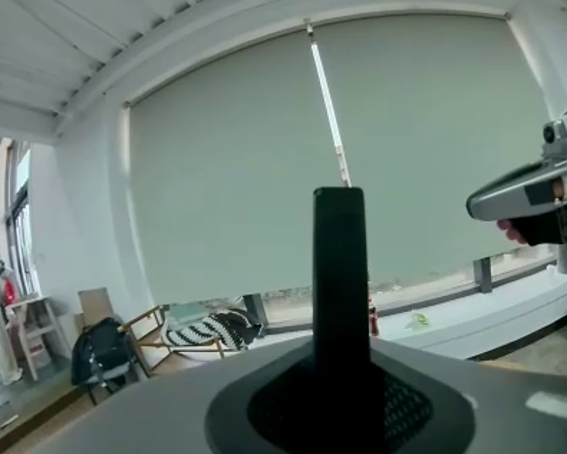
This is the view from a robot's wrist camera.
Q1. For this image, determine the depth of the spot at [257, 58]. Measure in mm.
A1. It's 1403 mm away.

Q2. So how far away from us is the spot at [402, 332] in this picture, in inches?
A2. The camera is 41.8 in from the spot at [402, 332].

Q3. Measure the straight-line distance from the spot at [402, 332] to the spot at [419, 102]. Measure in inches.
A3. Straight line: 57.7 in.

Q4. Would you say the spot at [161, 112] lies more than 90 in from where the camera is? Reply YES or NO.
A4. NO

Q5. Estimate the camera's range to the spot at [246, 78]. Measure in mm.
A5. Around 1434 mm.

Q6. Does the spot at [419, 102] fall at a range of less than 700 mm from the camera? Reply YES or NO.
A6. NO

